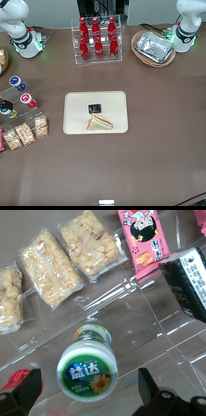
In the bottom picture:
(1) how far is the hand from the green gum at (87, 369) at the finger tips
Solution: 1.1 cm
